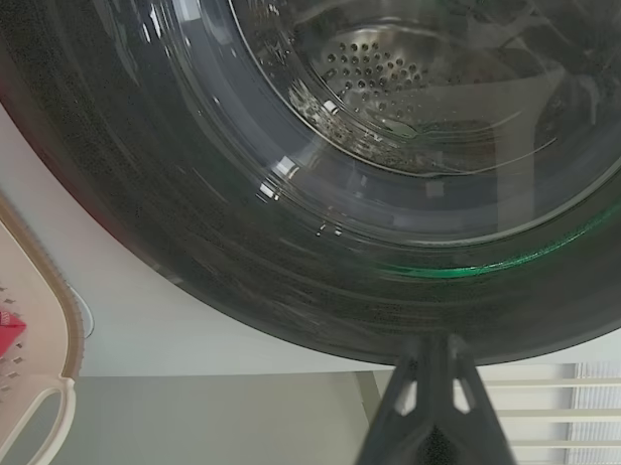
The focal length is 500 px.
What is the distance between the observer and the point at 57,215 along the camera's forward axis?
0.427 meters

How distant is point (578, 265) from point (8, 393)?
0.451 meters

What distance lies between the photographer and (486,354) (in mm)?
342

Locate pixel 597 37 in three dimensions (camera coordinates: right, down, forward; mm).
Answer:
(172, -121, 270)

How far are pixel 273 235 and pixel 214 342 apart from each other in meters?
0.175

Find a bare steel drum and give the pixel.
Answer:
[392, 90]

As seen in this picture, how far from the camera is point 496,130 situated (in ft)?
1.063

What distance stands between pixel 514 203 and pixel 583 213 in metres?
0.049

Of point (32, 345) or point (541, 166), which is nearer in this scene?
point (541, 166)

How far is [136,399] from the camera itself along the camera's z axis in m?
0.735

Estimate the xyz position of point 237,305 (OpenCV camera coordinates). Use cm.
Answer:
(-5.1, 5.4, 37.4)

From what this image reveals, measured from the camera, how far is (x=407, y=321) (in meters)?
0.351

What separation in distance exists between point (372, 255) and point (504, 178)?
110 millimetres

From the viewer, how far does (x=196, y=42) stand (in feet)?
1.115

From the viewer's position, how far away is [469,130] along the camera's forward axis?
0.331 meters

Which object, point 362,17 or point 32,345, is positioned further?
point 32,345

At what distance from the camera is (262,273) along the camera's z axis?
358 mm
